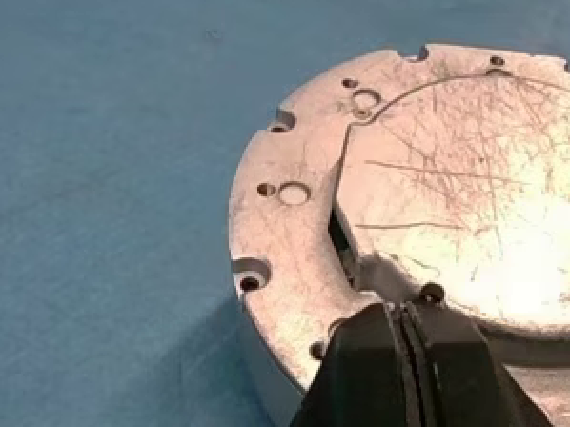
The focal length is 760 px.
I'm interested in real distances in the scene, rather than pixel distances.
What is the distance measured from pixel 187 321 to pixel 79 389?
0.99 inches

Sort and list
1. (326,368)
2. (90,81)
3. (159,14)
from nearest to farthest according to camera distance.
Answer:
(326,368)
(90,81)
(159,14)

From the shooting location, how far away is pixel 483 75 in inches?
5.69

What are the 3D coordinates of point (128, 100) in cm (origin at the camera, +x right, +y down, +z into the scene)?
(-4.2, -3.1, 20.9)

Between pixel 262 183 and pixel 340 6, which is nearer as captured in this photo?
pixel 262 183

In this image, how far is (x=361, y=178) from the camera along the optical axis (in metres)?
0.12

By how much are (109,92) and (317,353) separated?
5.09 inches

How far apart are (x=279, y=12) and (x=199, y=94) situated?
0.07 meters

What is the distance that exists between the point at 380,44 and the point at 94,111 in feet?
0.35

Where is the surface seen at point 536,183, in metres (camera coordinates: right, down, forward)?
(0.040, -0.005, 0.119)

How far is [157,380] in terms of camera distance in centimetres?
13.5

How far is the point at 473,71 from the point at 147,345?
0.08 meters

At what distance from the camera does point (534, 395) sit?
10.0 cm

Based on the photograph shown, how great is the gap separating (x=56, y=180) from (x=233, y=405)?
74 millimetres

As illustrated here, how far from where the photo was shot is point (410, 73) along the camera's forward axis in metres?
0.14

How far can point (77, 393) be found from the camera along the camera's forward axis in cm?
13.0

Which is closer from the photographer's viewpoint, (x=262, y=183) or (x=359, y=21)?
(x=262, y=183)

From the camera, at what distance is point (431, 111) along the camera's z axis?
0.430 feet

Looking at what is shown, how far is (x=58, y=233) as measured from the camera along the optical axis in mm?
162

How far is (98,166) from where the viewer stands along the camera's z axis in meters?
0.18

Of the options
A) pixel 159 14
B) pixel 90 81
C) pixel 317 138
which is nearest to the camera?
pixel 317 138

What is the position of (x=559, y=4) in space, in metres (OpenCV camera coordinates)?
(0.117, -0.089, 0.315)

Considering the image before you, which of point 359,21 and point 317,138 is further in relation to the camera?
point 359,21
